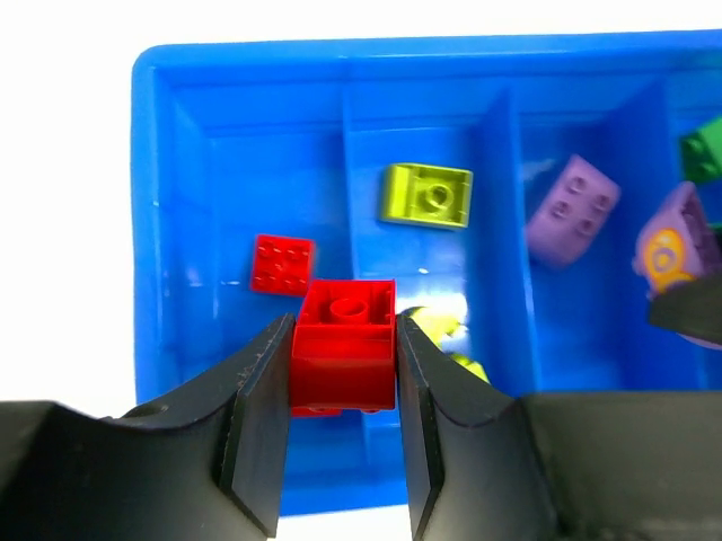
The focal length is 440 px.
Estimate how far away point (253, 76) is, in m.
0.199
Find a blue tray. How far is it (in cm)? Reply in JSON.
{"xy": [262, 138], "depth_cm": 26.6}
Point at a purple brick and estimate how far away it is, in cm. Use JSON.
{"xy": [570, 216], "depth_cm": 23.1}
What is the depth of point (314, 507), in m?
0.174
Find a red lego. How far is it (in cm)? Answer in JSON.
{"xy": [284, 259], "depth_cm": 24.2}
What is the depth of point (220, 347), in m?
0.252
